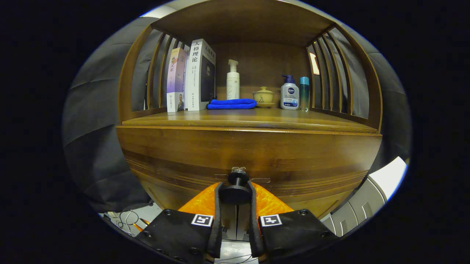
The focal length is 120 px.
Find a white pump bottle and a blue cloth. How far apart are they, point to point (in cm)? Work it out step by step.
White pump bottle: at (232, 75), depth: about 34.4 cm
Blue cloth: at (237, 103), depth: about 32.2 cm
Gap across the image: about 12.4 cm
Depth gap = 34.4 - 32.2 = 2.2 cm
Straight-line distance = sqrt(gap across the image^2 + depth gap^2) = sqrt(12.4^2 + 2.2^2) = 12.6 cm
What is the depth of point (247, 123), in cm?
14.2
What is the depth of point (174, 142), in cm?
14.5
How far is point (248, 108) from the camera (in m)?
0.322
